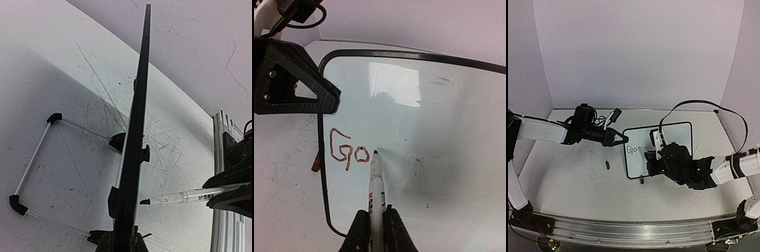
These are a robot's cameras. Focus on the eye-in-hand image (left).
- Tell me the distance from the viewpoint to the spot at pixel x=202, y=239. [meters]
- about 0.341 m
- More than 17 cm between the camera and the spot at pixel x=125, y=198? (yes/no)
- no
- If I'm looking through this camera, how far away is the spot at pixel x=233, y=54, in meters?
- about 0.556 m
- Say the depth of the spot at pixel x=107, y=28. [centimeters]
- about 62.7 cm
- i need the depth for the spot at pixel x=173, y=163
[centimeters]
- about 41.6 cm
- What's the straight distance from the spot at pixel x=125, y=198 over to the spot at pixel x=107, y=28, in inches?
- about 25.3 in
